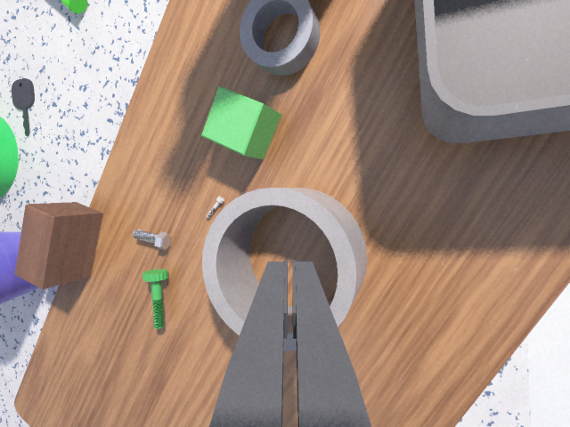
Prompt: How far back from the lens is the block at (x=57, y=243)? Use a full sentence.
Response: In this image, the depth of the block at (x=57, y=243) is roughly 10.8 inches.

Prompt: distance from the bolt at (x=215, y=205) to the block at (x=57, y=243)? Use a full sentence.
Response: The direct distance between the bolt at (x=215, y=205) and the block at (x=57, y=243) works out to 5.1 inches.

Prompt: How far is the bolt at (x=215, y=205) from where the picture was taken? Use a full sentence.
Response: The camera is separated from the bolt at (x=215, y=205) by 10.4 inches.

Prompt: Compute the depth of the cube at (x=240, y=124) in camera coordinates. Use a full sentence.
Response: The cube at (x=240, y=124) appears at a camera distance of 8.7 inches.

